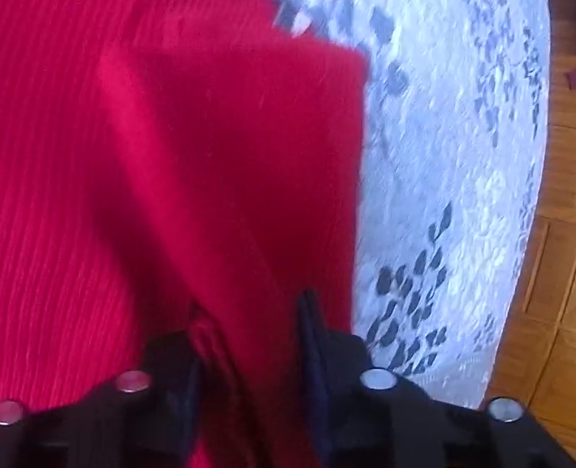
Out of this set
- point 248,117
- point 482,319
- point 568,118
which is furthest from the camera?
point 568,118

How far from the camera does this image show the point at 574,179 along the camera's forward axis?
1.350m

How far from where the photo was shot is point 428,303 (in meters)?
0.358

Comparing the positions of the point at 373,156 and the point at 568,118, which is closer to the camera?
the point at 373,156

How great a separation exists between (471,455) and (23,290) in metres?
0.126

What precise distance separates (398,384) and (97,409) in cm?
5.9

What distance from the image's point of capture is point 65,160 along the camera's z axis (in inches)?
4.59

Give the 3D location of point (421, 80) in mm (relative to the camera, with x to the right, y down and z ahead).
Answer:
(95, -105, 273)

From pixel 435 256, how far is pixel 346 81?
0.654 feet

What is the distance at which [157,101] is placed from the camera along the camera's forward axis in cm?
11.8

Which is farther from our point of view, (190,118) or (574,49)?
(574,49)

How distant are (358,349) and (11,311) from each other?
10.1 centimetres

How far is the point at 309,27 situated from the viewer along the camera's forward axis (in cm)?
19.4

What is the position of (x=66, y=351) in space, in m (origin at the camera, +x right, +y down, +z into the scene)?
(-0.074, 0.042, 0.126)

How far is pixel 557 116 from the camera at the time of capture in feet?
4.591

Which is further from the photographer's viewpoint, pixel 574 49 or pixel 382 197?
pixel 574 49

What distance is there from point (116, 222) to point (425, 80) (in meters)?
0.236

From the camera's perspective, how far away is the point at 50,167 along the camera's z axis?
0.372 feet

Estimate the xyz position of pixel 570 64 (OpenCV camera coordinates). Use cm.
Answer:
(118.7, -65.5, 135.9)

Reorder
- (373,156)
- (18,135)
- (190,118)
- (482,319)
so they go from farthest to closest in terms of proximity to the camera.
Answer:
(482,319) > (373,156) > (190,118) > (18,135)

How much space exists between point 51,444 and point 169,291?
0.087 meters

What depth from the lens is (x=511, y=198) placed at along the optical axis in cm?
49.7

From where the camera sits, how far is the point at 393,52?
9.72 inches
